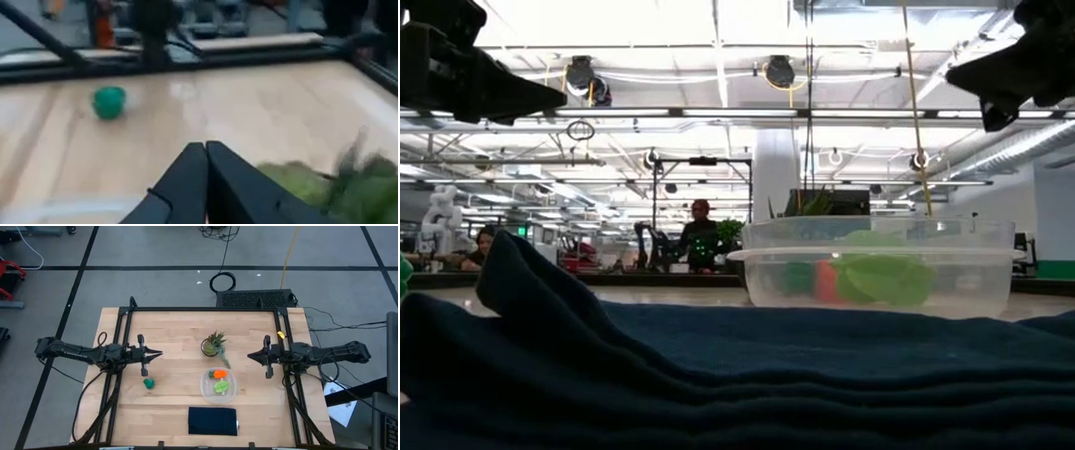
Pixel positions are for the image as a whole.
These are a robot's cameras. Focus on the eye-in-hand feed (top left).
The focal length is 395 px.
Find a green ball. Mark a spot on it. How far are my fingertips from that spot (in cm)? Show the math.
Where the fingertips would meet: pixel (202, 156), depth ≈ 10.9 cm
Green ball: pixel (108, 100), depth ≈ 57.1 cm
Forward = object depth − fingertip depth = 57.1 − 10.9 = 46.2 cm
Right of the fingertips ≈ -9.2 cm
Down from the fingertips ≈ -0.1 cm
Total distance = √(forward² + right² + down²) = √(46.2² + (-9.2)² + (-0.1)²) = 47.1 cm
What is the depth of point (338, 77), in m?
0.66
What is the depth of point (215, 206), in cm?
8.4
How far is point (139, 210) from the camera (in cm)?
6.6
